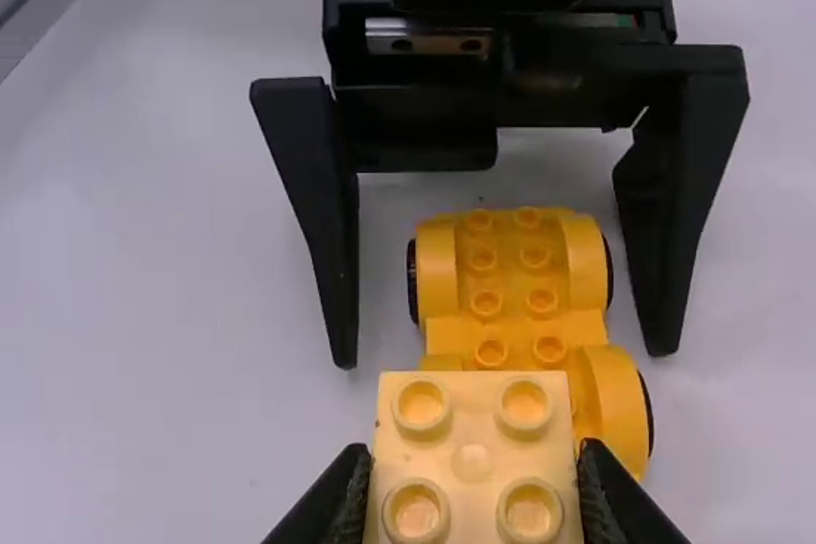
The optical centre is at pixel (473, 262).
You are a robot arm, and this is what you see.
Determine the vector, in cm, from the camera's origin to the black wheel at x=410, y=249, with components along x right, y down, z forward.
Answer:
(-1.9, -0.4, 17.7)
